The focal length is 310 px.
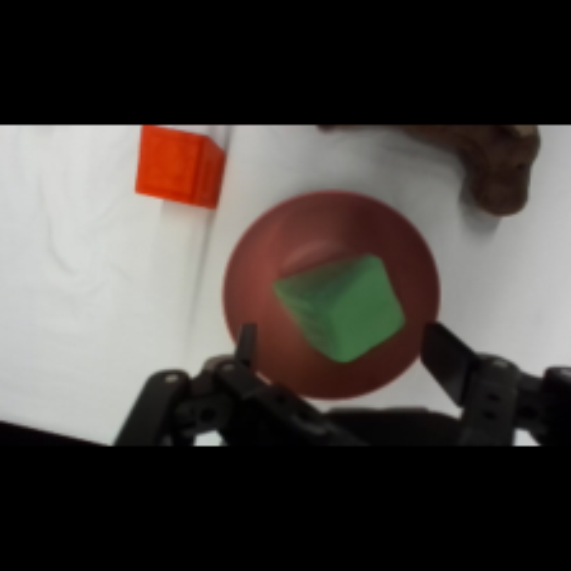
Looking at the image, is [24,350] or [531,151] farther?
[24,350]

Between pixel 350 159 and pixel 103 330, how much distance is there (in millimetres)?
316

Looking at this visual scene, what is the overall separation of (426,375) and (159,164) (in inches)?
12.82

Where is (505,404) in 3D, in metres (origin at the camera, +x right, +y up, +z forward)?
(0.058, -0.030, 0.082)

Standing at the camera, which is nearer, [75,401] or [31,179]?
[31,179]

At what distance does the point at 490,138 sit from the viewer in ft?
0.78

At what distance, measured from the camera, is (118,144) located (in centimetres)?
30.3

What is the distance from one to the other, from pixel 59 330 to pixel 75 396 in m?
0.08

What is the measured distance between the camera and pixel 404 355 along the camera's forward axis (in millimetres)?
266

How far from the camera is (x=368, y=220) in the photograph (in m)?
0.27

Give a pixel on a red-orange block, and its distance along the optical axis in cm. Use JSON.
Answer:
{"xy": [179, 166], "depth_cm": 25.4}

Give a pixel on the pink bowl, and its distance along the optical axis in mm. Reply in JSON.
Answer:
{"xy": [261, 274], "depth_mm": 294}

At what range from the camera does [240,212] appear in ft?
1.00

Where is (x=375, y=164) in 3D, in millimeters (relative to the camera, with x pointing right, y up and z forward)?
(84, 118, 290)

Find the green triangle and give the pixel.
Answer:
[340, 307]

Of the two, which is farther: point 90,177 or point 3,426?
point 3,426

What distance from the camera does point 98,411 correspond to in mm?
361

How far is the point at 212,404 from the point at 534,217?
335mm

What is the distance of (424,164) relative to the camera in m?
0.29

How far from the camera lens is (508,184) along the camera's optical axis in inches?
9.71
